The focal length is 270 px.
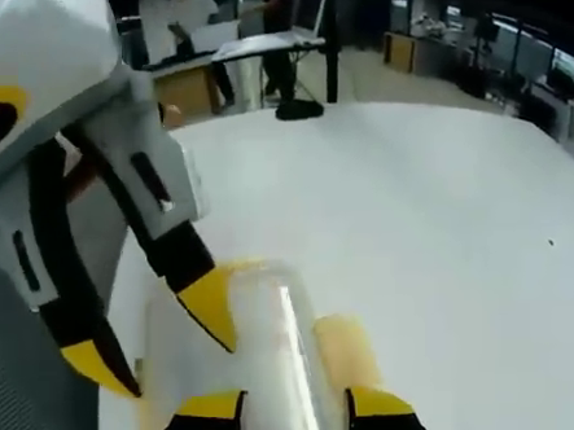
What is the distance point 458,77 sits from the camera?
3715 mm

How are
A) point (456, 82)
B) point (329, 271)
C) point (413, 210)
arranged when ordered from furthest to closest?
point (456, 82)
point (413, 210)
point (329, 271)

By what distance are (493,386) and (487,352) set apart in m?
0.03

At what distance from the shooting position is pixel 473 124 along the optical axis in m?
0.56

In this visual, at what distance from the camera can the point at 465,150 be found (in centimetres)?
44.9

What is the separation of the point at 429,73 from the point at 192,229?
5.16 m

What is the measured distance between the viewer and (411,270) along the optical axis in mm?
255

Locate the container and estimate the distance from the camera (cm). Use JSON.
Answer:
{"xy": [262, 368], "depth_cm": 19.5}

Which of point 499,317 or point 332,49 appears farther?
point 332,49

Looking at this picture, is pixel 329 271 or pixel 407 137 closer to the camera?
pixel 329 271

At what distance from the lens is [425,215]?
31.3cm

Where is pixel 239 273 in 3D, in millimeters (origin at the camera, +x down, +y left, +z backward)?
(58, 48, -266)

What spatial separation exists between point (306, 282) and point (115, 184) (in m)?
0.20

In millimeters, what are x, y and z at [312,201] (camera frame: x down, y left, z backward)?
(-17, -32, -342)

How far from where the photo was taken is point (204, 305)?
0.354 ft

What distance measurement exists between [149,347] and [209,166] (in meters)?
0.30

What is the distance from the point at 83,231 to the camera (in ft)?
0.91

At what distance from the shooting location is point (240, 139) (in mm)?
496
